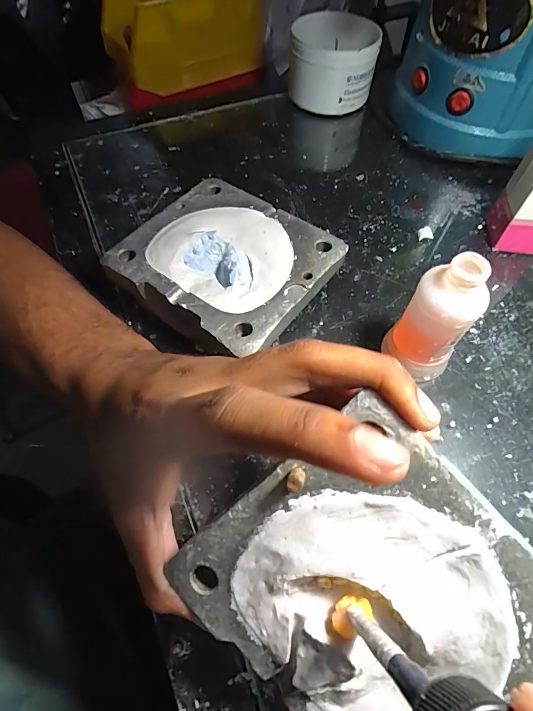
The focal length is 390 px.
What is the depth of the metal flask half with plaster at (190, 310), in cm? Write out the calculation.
Edge pixels: (160, 212), (291, 323)
Real size ≈ 12.3 cm
Apparent size = √((291 − 160)² + (323 − 212)²) = 172 px
Depth = focal length × real size ÷ apparent size = 390 × 12.3 ÷ 172 = 27.9 cm
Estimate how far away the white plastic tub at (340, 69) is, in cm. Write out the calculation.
Edge pixels: (335, 10), (335, 116)
Real size ≈ 11.5 cm
Apparent size = 116 − 10 = 106 px
Depth = focal length × real size ÷ apparent size = 390 × 11.5 ÷ 106 = 42.3 cm
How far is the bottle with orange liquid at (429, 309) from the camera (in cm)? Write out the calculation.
Edge pixels: (481, 254), (403, 365)
Real size ≈ 8.1 cm
Apparent size = √((481 − 403)² + (365 − 254)²) = 136 px
Depth = focal length × real size ÷ apparent size = 390 × 8.1 ÷ 136 = 23.2 cm
